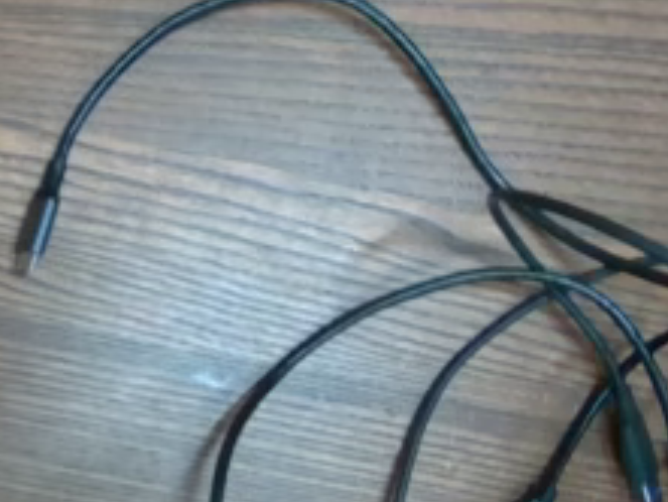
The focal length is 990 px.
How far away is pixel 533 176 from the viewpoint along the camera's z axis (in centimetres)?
40.8

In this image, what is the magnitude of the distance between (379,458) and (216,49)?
6.57 inches

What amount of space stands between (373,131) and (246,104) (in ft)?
0.17

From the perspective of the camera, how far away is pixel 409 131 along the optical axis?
396 millimetres

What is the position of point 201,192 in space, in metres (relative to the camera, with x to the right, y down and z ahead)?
(-0.051, -0.022, 0.369)

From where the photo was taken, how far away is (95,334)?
35.1cm

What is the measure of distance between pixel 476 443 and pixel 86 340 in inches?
6.06

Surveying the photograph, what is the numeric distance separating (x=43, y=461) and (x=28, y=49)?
0.15 metres

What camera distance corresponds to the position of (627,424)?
401 millimetres

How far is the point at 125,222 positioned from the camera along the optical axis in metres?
0.36

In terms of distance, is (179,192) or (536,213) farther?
(536,213)

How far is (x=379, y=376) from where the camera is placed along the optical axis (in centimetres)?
38.0

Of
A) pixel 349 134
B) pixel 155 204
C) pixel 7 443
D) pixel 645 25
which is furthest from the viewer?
pixel 645 25

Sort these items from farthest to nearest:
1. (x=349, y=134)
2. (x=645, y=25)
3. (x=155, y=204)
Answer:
(x=645, y=25), (x=349, y=134), (x=155, y=204)

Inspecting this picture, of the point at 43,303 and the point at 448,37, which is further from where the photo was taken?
the point at 448,37

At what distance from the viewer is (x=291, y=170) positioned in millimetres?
380

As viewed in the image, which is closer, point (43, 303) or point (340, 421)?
point (43, 303)

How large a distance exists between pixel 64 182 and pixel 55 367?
6.8 cm

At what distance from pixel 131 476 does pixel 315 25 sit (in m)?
0.19

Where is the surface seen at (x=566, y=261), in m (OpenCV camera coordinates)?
(0.089, 0.005, 0.408)

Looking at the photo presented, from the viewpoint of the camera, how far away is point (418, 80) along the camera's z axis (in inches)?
15.72

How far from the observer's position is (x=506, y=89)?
0.41 metres

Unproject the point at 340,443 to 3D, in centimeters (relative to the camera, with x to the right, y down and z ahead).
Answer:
(0.1, 7.2, 37.2)
